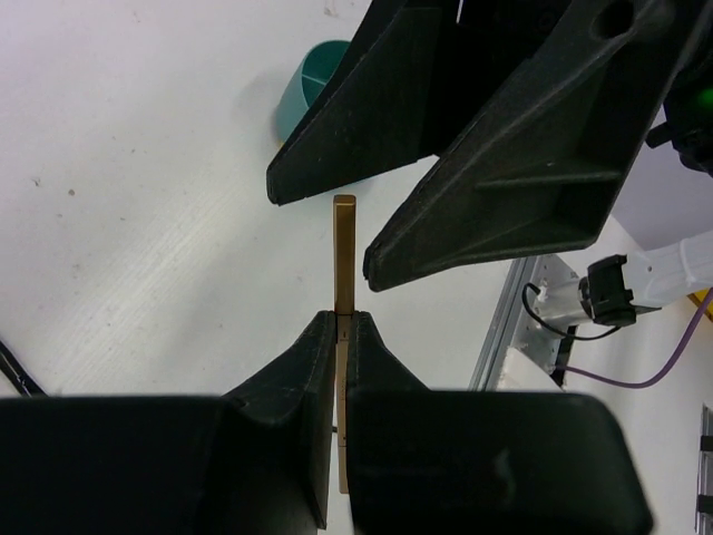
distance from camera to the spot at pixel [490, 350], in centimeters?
60.2
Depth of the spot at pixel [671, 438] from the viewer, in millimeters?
775
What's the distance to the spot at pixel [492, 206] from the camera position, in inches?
4.5
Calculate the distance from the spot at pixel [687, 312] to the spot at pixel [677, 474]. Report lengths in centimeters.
34.7
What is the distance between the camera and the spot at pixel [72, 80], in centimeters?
41.6
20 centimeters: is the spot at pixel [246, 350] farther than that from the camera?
yes
